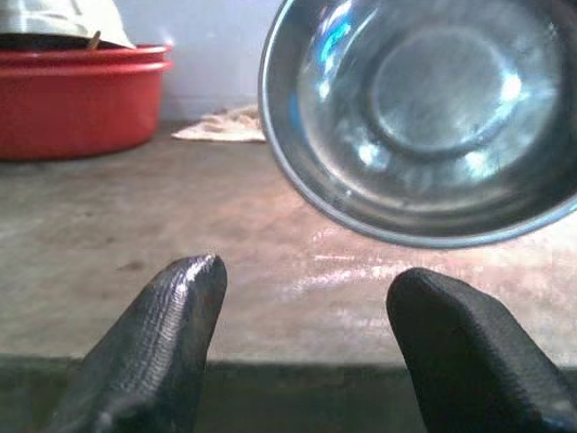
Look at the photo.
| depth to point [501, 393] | 6.1cm. |
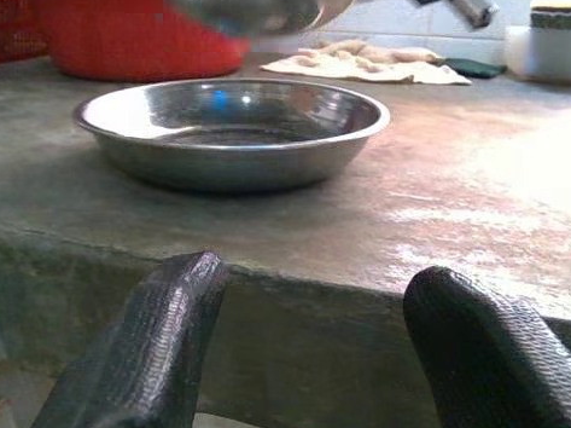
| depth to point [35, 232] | 19.4cm. |
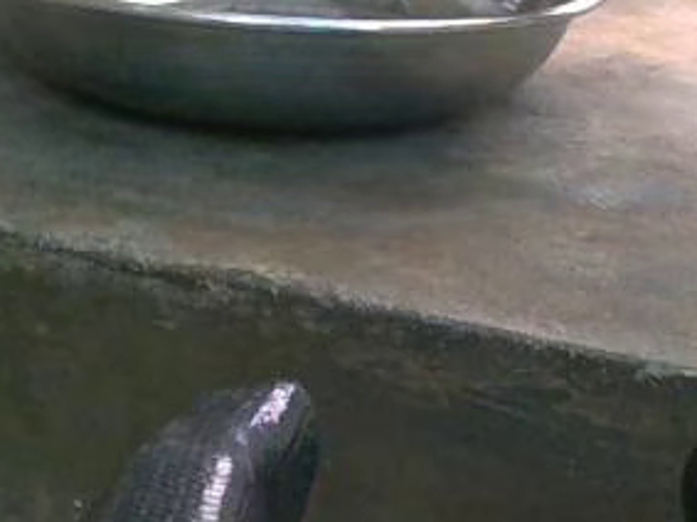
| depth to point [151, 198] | 19.3cm. |
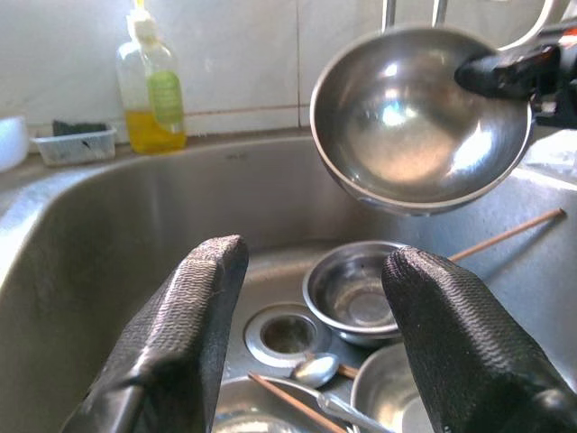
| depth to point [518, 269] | 37.9cm. |
